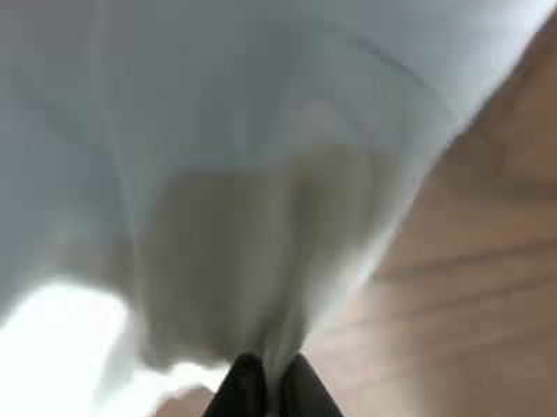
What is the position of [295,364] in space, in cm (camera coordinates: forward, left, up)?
(8.4, -0.3, -2.9)

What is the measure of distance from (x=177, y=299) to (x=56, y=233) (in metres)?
0.032

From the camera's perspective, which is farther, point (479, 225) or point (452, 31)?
point (479, 225)

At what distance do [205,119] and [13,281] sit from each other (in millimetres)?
60

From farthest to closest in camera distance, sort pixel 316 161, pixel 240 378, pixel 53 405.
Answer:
pixel 53 405 → pixel 316 161 → pixel 240 378

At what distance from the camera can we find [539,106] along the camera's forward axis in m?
0.110

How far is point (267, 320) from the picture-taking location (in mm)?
116

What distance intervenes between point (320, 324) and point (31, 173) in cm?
8.4

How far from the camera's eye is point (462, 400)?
158 millimetres

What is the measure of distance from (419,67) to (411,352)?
0.088 metres

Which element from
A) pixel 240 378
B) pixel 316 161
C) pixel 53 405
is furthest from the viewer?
pixel 53 405

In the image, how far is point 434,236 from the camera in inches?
4.84

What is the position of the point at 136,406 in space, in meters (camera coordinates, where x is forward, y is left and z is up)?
(0.131, 0.042, -0.059)

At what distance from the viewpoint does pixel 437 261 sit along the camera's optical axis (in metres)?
0.127

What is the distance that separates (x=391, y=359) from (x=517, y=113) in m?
0.081

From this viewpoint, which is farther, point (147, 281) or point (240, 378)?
point (147, 281)

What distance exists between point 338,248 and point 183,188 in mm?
43

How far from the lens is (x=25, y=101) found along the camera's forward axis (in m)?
0.088

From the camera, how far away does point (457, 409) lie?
0.160 m

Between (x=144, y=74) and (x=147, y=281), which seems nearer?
(x=144, y=74)

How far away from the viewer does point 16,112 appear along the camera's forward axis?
89 mm

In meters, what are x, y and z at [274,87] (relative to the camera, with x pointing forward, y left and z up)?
(0.094, 0.001, 0.025)

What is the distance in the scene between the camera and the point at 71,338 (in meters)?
0.115
